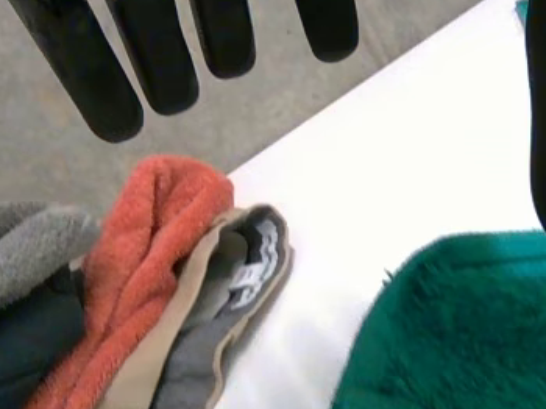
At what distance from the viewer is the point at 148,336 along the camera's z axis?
0.334 metres

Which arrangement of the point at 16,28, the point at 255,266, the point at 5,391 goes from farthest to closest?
the point at 16,28, the point at 255,266, the point at 5,391

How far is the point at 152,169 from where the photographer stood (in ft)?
1.309

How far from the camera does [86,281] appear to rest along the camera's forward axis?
34.3 cm

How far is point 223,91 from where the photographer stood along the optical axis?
623 mm

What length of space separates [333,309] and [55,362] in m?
0.139

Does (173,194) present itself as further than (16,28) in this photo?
No

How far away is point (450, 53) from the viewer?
57.3cm

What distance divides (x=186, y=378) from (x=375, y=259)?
11.8 centimetres

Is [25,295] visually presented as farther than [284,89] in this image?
No

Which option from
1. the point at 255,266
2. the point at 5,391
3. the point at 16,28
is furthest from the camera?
the point at 16,28

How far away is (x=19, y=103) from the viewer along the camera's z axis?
57.9 cm

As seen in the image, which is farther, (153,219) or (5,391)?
(153,219)

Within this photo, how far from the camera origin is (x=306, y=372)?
286mm

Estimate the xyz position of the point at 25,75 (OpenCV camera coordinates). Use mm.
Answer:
(-225, -118, 572)

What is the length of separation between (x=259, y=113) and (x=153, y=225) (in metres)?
0.282

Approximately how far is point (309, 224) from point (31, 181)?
12.37 inches

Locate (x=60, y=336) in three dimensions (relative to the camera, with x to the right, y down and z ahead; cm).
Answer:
(-10.2, 6.3, 30.0)

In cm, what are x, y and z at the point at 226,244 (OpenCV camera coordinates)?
(-2.9, 2.5, 39.5)

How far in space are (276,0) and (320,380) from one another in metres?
0.441

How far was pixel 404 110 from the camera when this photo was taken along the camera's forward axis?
1.679ft

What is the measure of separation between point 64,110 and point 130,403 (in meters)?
0.360

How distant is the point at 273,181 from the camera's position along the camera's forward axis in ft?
1.753
